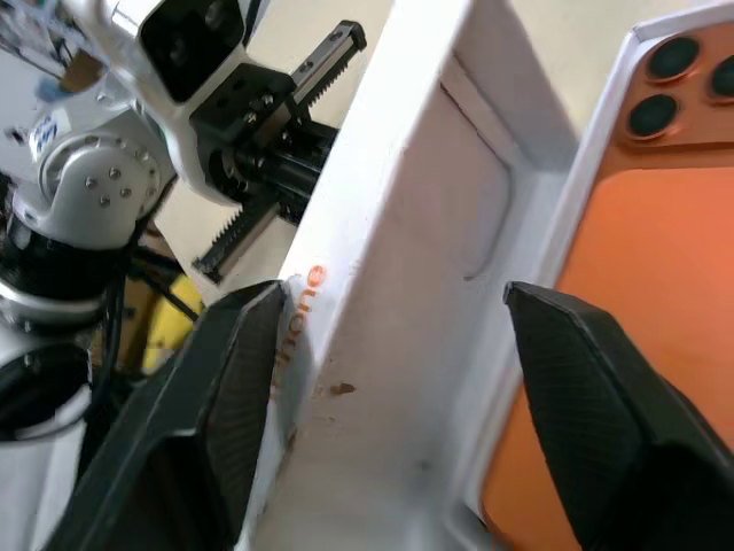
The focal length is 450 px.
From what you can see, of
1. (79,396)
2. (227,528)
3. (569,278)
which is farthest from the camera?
(79,396)

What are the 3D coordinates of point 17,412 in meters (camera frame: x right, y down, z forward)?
(-0.204, 0.082, 0.265)

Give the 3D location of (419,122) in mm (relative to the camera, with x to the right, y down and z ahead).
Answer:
(12, -32, 97)

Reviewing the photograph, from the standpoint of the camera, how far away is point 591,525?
2.66 inches

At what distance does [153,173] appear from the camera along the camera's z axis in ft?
0.790

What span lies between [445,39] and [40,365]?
11.11 inches

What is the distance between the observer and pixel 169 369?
0.208 feet

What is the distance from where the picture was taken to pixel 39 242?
0.235 meters

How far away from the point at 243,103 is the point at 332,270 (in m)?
0.115

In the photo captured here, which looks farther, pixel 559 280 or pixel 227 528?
pixel 559 280

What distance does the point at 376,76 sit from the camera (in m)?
0.108

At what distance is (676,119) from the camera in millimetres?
136

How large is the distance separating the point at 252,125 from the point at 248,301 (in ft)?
0.396

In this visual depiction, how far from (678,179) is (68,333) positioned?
311 millimetres

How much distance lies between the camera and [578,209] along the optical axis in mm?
151

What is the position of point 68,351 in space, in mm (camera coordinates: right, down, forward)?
(-180, 48, 275)

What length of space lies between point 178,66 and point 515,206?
139mm

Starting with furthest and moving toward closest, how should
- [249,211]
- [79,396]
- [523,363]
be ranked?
[79,396], [249,211], [523,363]

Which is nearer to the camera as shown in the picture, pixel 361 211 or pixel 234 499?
pixel 234 499

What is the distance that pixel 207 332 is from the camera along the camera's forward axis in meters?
0.069

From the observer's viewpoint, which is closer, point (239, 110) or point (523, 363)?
point (523, 363)

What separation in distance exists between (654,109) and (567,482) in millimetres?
125

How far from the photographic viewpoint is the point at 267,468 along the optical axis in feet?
0.296
